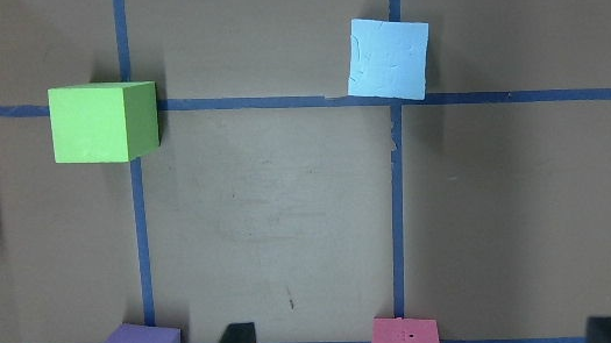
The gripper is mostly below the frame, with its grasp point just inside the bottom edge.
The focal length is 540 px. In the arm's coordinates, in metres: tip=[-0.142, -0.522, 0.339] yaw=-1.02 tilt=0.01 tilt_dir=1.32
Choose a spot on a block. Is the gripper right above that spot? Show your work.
Block: pixel (105, 123)
Going straight down, the gripper lands at: (395, 162)
Offset right in the picture ≈ -0.231 m
Offset up in the picture ≈ 0.046 m
Picture right, in the arm's axes = (cos(yaw), sin(yaw)) = (cos(-1.02), sin(-1.02)) = (0.523, -0.852)
Picture up, in the arm's axes = (-sin(yaw), cos(yaw)) = (0.852, 0.523)
Move = offset right × picture right + offset up × picture up = -0.231 × (0.523, -0.852) + 0.046 × (0.852, 0.523) = (-0.082, 0.221) m
New position = tip + move = (-0.142, -0.522) + (-0.082, 0.221) = (-0.224, -0.301) m
Distance to move = √((-0.082)² + 0.221²) = 0.236 m
Lined up (within 0.02 m)? 0.236 ≥ 0.02, so no
